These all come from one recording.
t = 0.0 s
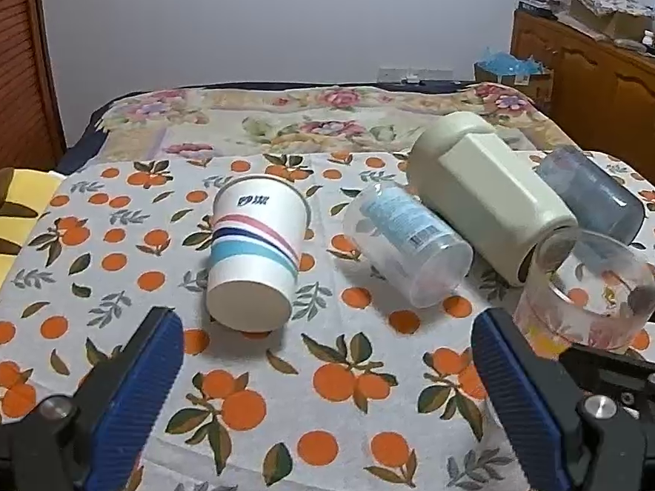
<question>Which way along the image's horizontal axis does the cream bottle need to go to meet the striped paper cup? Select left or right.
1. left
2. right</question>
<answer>1.</answer>
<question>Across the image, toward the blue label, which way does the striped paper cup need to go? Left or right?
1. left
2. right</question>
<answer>2.</answer>
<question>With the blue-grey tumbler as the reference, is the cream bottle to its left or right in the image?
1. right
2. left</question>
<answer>2.</answer>
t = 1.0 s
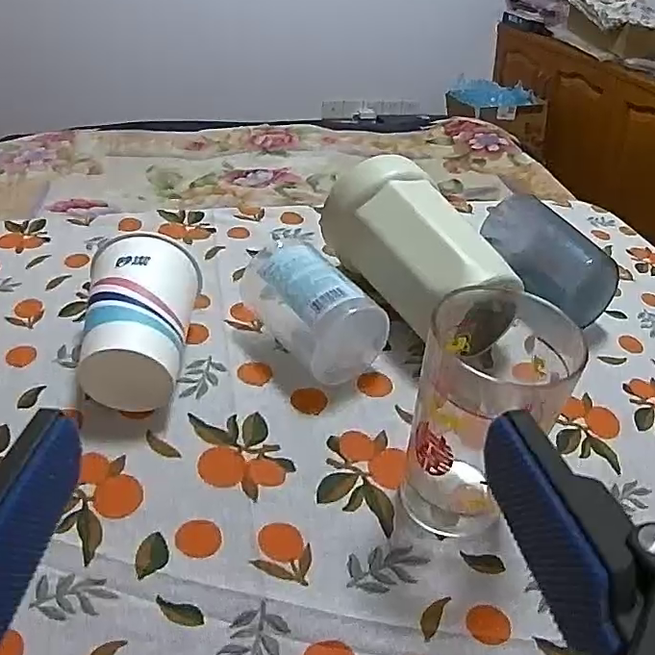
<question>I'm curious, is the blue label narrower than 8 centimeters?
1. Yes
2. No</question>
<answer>1.</answer>
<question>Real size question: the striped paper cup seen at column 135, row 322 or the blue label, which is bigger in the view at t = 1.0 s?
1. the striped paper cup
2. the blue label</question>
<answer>1.</answer>
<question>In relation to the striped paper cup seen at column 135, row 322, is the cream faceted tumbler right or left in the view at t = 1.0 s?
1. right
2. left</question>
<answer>1.</answer>
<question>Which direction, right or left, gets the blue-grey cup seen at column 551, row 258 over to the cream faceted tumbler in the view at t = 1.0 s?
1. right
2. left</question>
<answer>2.</answer>
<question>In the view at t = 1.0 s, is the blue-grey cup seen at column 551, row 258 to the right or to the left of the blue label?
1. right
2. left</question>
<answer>1.</answer>
